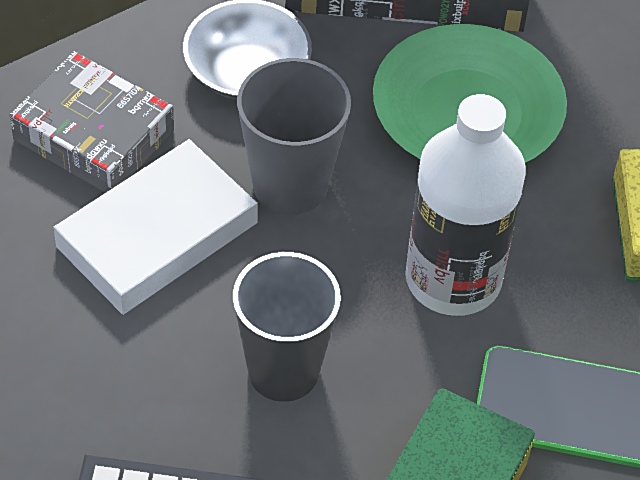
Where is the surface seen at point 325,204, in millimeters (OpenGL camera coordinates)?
(4, 26, -1320)

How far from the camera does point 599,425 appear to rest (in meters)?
1.210

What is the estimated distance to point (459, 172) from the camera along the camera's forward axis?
45.60 inches

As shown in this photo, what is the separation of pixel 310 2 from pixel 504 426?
41.5 centimetres

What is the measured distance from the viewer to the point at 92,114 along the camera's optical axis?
1321mm

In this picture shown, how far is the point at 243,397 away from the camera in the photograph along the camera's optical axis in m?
1.222

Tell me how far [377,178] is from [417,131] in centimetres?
5.1

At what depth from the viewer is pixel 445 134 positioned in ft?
3.847

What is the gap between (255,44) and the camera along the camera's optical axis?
1.403m

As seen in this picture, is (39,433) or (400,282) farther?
(400,282)

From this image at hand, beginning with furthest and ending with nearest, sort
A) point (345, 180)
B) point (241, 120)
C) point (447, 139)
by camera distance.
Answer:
point (345, 180) > point (241, 120) > point (447, 139)

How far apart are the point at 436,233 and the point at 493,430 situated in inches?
5.35

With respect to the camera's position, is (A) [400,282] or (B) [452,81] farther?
(B) [452,81]

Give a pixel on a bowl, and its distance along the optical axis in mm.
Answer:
(241, 42), 1402 mm

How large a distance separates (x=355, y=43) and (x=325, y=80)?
0.474ft

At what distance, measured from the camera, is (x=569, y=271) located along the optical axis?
129.3 centimetres

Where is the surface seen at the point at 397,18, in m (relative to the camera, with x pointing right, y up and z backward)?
(0.061, 0.174, -1.425)

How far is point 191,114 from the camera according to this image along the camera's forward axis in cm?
136.5
